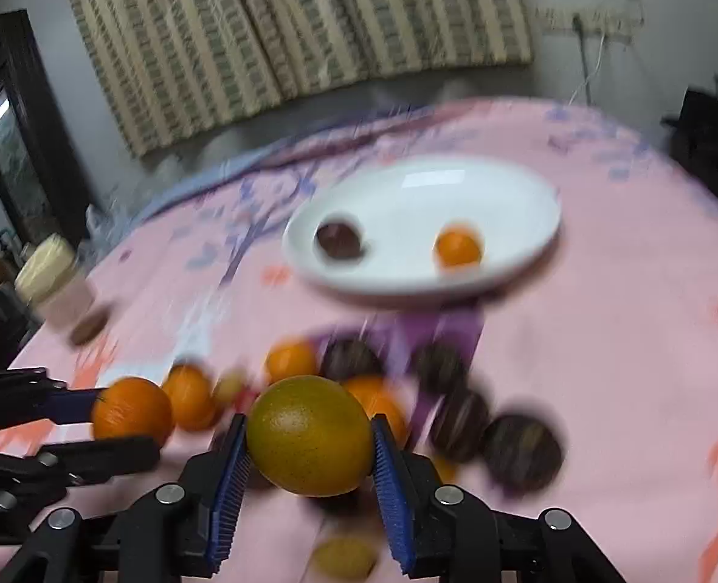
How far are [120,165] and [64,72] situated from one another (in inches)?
22.13

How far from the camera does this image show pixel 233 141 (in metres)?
1.233

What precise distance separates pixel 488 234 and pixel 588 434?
0.680ft

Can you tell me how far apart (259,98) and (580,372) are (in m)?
1.071

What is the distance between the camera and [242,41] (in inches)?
34.09

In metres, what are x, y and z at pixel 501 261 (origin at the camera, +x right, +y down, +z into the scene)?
(0.095, -0.021, 0.236)

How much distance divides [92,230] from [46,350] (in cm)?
110.4

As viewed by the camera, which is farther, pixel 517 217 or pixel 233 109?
pixel 233 109

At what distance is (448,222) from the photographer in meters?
0.359

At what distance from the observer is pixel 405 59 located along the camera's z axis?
922 mm

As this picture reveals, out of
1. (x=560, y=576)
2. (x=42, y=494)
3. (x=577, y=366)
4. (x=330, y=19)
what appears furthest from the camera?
(x=330, y=19)

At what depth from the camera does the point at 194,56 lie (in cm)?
99.3

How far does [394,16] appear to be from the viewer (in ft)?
2.766

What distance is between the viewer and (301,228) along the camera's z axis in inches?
14.66

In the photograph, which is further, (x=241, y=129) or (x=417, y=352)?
(x=241, y=129)

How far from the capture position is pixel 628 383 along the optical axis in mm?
172

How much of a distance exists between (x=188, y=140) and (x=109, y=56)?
50.1 cm

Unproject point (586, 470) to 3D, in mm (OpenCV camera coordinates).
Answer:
(114, 81, 142)

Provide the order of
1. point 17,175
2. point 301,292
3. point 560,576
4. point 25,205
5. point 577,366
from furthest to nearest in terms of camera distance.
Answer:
point 25,205
point 17,175
point 301,292
point 577,366
point 560,576

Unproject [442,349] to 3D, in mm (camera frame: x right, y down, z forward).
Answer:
(48, 32, 206)

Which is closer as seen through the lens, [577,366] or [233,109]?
[577,366]

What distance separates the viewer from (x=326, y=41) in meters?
0.904

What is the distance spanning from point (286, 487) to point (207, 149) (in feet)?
4.643
